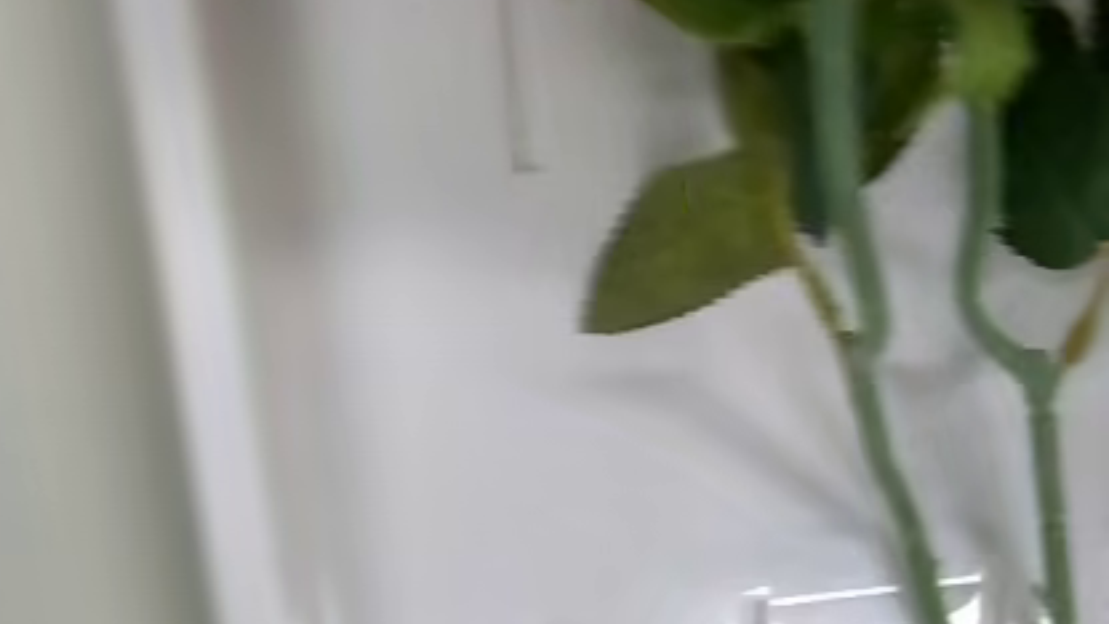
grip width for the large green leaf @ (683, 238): 0.040 metres.
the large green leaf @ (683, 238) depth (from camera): 0.222 metres.
